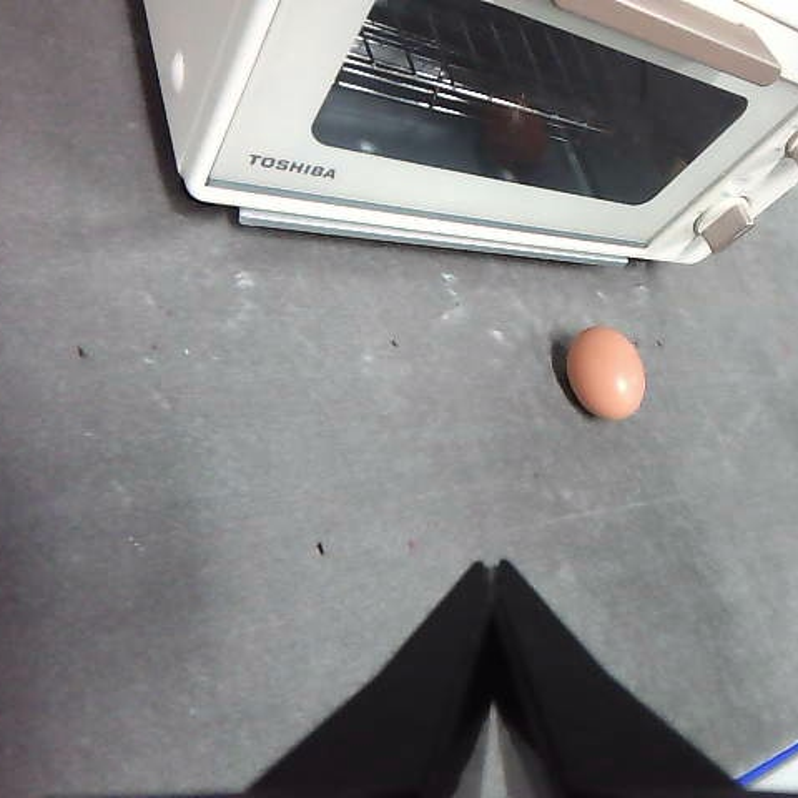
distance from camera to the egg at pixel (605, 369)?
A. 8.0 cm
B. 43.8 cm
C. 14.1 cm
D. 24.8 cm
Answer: B
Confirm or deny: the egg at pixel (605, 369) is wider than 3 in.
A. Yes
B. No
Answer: B
